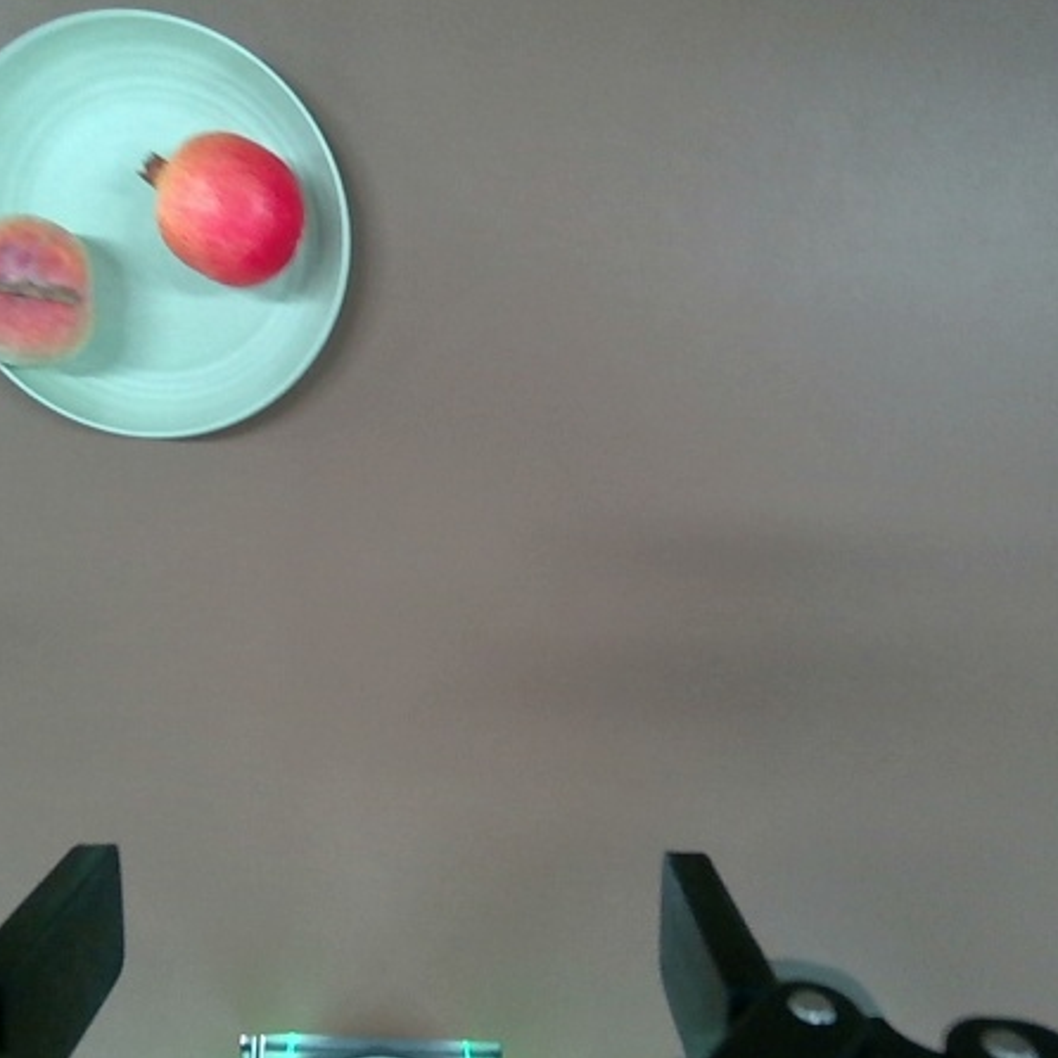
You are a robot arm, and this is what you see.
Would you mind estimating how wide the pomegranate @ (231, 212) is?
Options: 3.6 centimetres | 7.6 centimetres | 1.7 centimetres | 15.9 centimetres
7.6 centimetres
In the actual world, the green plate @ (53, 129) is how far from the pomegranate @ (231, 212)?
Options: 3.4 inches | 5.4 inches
5.4 inches
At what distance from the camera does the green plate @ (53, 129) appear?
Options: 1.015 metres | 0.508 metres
0.508 metres
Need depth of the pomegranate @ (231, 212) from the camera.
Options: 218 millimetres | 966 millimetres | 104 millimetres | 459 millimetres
459 millimetres
